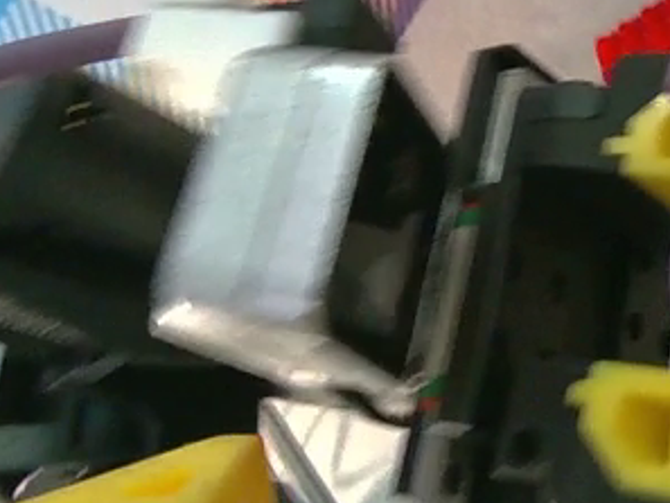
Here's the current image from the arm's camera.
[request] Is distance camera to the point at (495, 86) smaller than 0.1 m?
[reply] no
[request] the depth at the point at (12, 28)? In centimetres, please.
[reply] 65.0 cm
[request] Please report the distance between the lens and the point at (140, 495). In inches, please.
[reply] 3.3 in
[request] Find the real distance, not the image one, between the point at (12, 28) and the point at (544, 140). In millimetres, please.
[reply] 568 mm
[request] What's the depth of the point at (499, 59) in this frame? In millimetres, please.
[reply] 189 mm
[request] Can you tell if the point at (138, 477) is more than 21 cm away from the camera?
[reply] no
